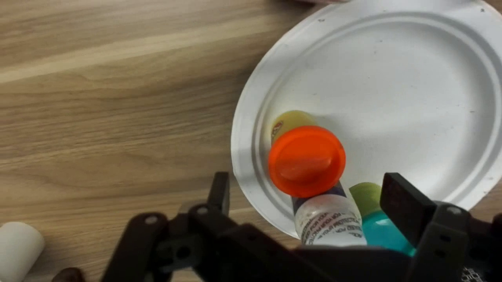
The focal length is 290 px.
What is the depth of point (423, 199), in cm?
12.7
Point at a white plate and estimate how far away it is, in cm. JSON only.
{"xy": [386, 65], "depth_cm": 20.9}
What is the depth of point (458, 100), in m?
0.215
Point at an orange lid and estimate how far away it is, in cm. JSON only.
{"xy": [307, 153], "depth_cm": 18.0}
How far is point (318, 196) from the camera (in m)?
0.194
